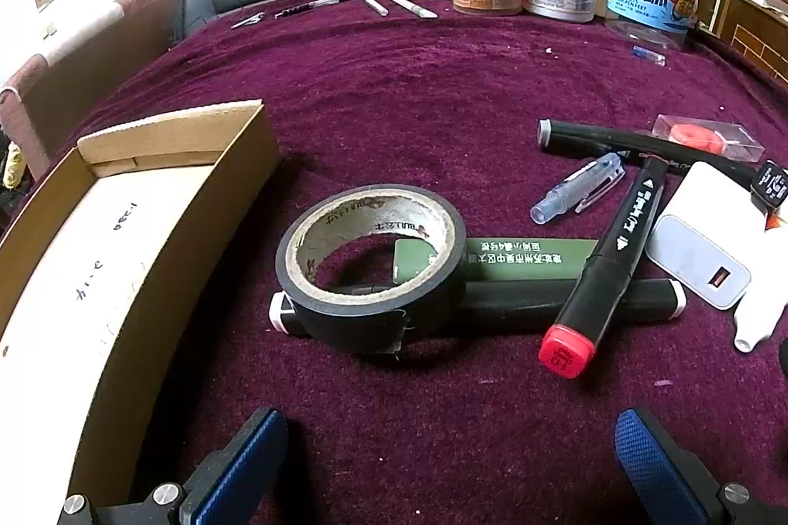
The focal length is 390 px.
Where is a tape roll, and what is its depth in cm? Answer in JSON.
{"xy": [354, 323], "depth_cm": 9.5}
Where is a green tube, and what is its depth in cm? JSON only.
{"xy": [494, 258], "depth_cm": 12.9}
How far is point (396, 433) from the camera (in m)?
0.11
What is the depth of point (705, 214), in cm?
12.4
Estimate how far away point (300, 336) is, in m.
0.13
